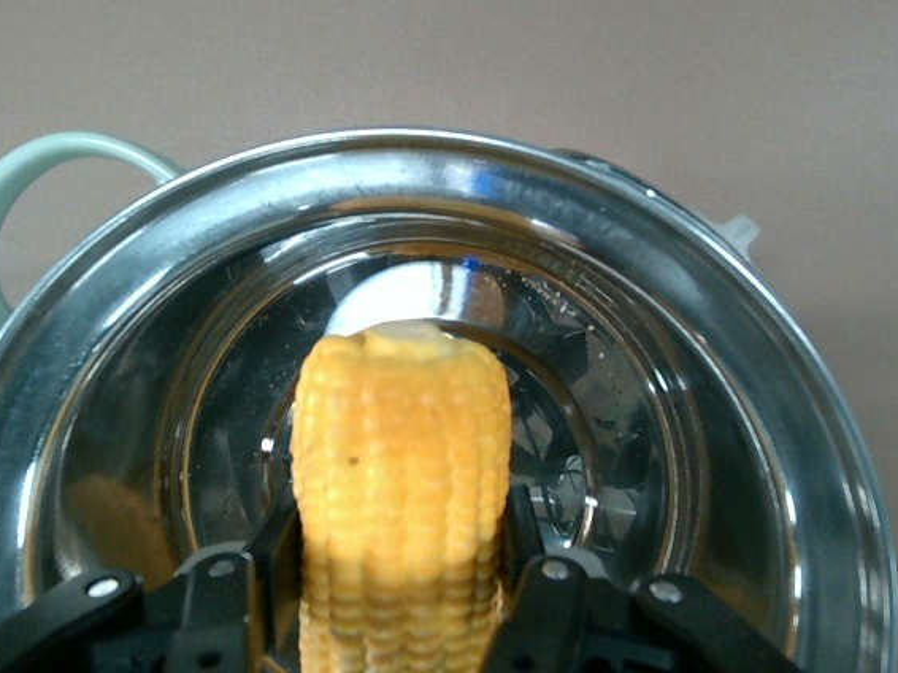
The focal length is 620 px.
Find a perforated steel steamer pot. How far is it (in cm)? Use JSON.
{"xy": [687, 442], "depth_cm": 19.3}
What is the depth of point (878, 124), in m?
0.267
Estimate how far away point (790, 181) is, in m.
0.270
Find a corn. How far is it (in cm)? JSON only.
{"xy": [402, 434], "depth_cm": 13.1}
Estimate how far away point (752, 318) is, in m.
0.142
